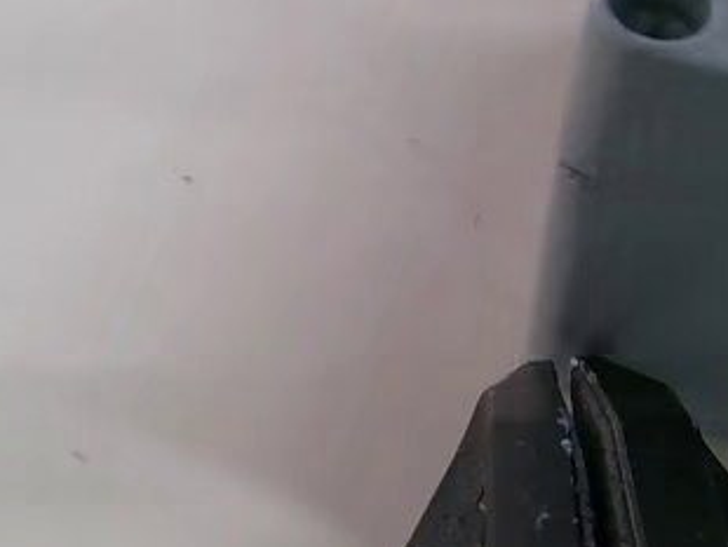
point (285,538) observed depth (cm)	10.3
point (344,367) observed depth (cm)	11.4
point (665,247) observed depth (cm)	7.3
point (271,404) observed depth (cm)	11.2
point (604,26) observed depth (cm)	6.2
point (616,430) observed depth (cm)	7.5
